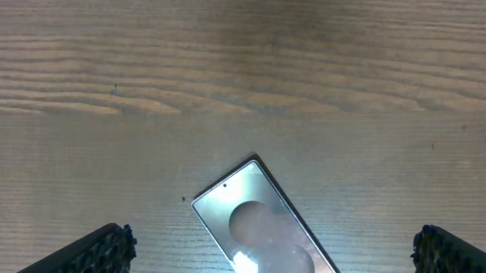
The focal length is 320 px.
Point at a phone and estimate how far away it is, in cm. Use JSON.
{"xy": [257, 229], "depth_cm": 30.6}
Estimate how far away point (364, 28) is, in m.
0.327
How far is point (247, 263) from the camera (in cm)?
30.4
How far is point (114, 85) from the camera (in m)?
0.319
